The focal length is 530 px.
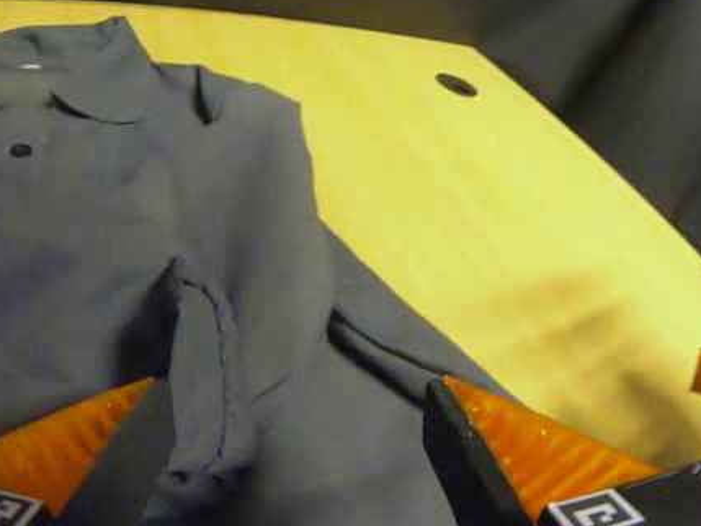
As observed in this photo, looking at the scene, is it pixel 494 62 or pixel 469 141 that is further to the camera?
pixel 494 62

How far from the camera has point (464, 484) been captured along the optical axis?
0.110 metres

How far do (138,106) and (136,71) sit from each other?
48 millimetres

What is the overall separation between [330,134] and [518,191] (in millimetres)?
176

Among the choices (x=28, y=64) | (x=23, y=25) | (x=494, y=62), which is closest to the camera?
(x=28, y=64)

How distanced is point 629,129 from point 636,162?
55 millimetres

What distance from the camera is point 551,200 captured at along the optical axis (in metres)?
0.455

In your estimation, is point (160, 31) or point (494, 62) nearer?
point (160, 31)

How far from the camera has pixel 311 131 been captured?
15.63 inches

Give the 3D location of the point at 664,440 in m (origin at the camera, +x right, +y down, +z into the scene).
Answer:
(0.224, 0.158, 0.310)

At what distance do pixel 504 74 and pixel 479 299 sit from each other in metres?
0.517

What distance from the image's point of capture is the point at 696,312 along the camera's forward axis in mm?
439

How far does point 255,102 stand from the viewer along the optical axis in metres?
0.357

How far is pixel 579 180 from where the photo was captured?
51.0 cm

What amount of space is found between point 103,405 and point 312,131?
321 millimetres

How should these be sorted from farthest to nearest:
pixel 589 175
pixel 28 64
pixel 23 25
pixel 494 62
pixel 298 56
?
1. pixel 494 62
2. pixel 589 175
3. pixel 298 56
4. pixel 23 25
5. pixel 28 64

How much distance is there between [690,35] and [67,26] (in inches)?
26.69

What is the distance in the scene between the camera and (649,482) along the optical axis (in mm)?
82

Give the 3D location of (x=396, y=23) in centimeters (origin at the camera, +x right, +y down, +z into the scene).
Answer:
(6.3, -33.3, 58.4)

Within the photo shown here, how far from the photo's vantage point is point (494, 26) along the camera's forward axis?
24.87 inches

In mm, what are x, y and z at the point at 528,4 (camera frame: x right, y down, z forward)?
(254, -383, 599)

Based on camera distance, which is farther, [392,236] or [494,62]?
[494,62]

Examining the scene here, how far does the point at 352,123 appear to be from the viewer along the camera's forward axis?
0.425 m
